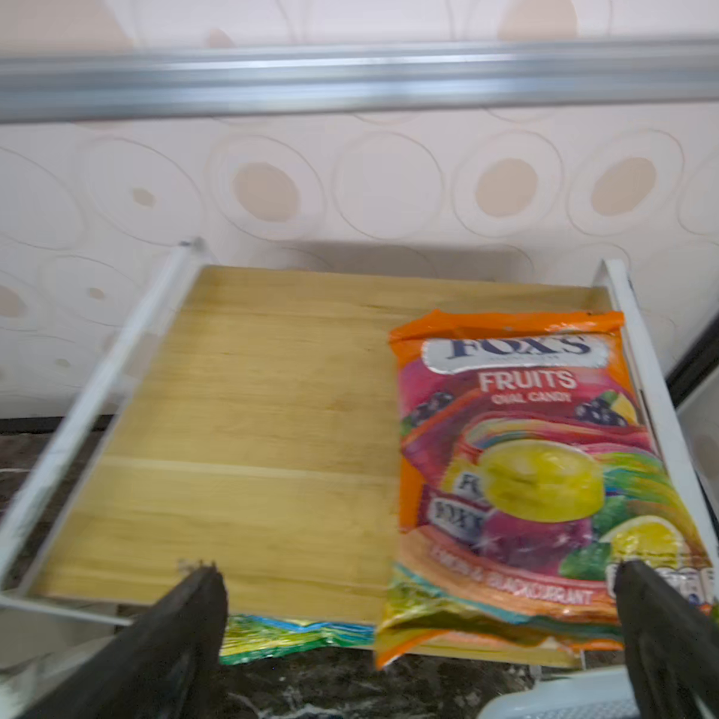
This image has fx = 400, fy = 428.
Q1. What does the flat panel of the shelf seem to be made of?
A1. It seems to be made of light-coloured wood.

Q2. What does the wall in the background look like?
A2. It is a pale wall patterned with rounded outlines, some with beige or brown ovals inside.

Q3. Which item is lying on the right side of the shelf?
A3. A bag of Fox's Fruits oval candy is lying on the right side of the shelf.

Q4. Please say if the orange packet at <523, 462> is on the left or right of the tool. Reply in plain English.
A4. Relative to my fingers, the orange packet at <523, 462> is on my right.

